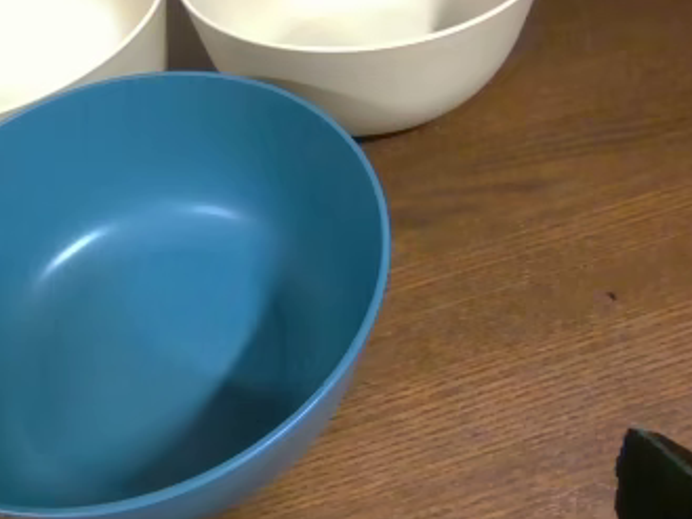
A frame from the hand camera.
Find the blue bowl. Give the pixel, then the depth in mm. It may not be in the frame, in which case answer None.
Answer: 120,303, 275 millimeters
